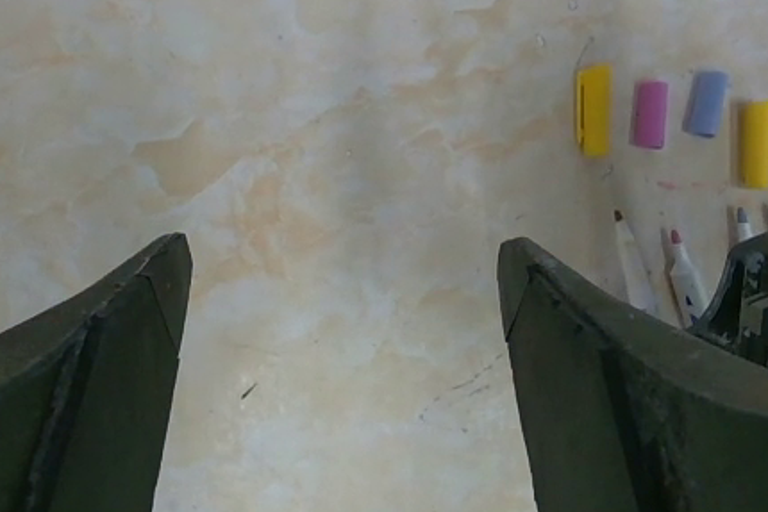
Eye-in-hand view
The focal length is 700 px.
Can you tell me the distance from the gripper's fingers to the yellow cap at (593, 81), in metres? Approximately 0.21 m
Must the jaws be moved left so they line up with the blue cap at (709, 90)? No
